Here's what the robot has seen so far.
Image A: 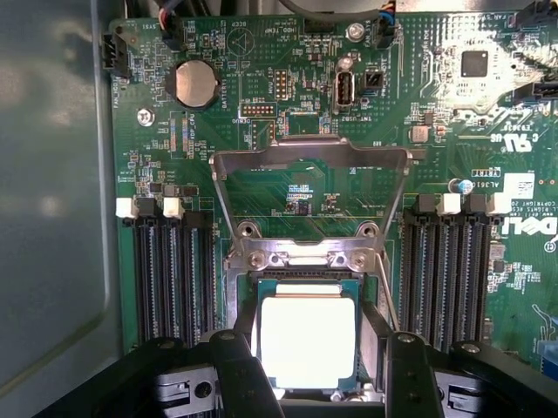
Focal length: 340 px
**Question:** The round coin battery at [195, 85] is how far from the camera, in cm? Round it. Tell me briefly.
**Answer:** Roughly 15 centimetres.

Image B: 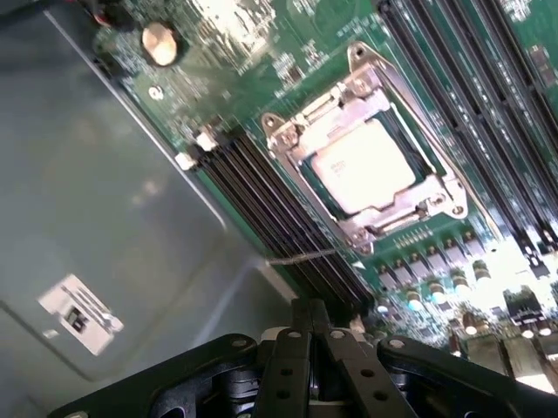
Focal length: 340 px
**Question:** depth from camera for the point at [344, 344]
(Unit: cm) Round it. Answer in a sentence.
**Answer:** It's about 10 centimetres away.

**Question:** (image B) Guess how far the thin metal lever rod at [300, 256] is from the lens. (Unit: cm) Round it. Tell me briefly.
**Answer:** Roughly 22 centimetres.

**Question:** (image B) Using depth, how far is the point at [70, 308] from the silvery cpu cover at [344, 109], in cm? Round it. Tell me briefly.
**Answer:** About 15 centimetres apart.

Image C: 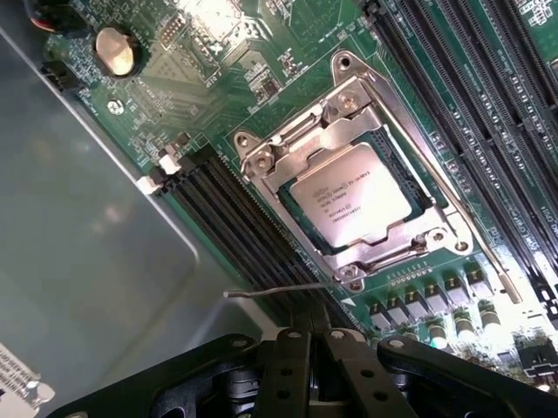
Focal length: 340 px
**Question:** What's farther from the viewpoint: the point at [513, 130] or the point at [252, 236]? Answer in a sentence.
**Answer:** The farther one is the point at [252, 236].

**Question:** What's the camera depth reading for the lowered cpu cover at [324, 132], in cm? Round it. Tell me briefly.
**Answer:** Close to 14 centimetres.

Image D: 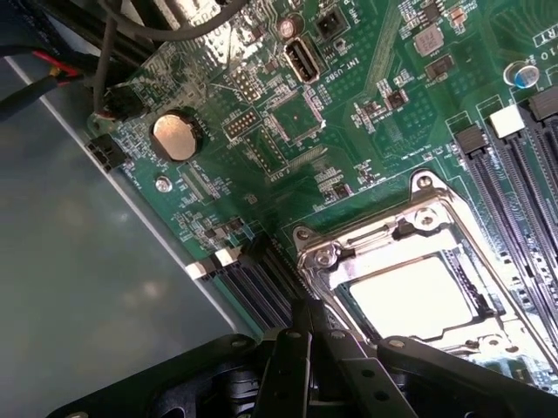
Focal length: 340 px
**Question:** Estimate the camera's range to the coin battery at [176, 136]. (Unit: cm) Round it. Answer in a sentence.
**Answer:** It's 14 centimetres away.

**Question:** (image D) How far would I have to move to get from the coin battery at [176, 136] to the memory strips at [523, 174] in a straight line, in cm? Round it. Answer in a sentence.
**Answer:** They're about 13 centimetres apart.

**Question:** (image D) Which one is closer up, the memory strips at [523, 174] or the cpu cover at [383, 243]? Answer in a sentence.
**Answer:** The memory strips sit closer.

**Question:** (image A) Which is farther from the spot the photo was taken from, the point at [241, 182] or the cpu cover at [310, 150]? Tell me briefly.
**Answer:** The point at [241, 182].

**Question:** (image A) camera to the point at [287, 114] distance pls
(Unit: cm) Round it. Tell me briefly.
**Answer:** Estimated at 15 centimetres.

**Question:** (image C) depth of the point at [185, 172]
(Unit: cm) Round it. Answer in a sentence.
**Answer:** The point at [185, 172] sits about 16 centimetres away.

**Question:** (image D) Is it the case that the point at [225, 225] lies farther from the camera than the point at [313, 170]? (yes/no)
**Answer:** yes

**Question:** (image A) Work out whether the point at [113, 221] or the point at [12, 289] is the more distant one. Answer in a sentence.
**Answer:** The point at [113, 221] is farther.

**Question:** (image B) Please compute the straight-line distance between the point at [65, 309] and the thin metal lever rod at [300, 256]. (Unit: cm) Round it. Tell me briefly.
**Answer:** About 13 centimetres, straight-line.

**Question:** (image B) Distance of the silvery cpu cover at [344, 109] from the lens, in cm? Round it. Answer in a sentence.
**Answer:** I'd say 16 centimetres.

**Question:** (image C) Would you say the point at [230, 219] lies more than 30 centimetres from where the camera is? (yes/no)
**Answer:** no

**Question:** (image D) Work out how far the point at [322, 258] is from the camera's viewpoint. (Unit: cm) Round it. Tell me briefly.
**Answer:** About 15 centimetres.

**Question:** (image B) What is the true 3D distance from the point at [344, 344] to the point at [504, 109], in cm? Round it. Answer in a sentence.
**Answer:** It comes to 12 centimetres.

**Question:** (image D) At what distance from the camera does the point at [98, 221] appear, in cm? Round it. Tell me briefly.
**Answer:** Close to 15 centimetres.

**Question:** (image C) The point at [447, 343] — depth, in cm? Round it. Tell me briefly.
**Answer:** About 18 centimetres from the camera.

